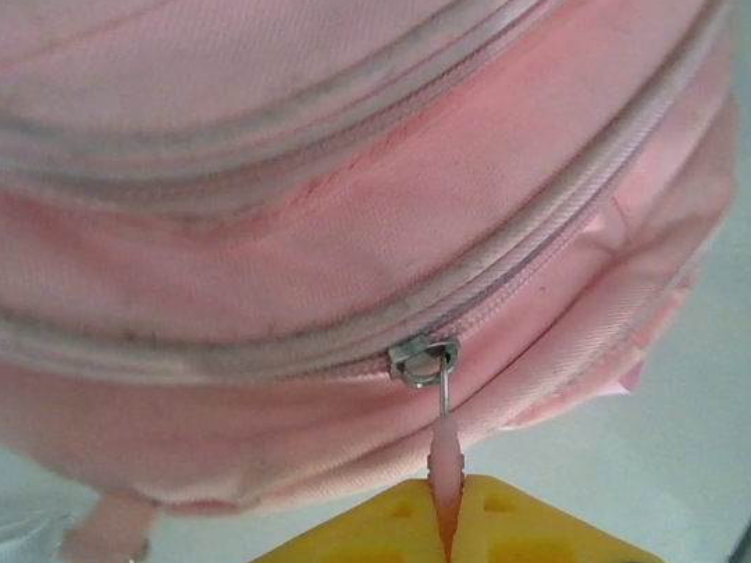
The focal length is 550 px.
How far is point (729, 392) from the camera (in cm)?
30.3
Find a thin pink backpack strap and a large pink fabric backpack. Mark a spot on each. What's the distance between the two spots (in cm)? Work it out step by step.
Thin pink backpack strap: pixel (105, 547), depth ≈ 15.8 cm
Large pink fabric backpack: pixel (182, 314), depth ≈ 15.9 cm
Offset across the image ≈ 7.2 cm
Depth offset = 15.9 - 15.8 = 0.1 cm
Distance = √(offset across the image² + depth offset²) = √(7.2² + 0.1²) = 7.2 cm
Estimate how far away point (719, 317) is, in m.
0.30
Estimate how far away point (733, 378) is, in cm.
30.5
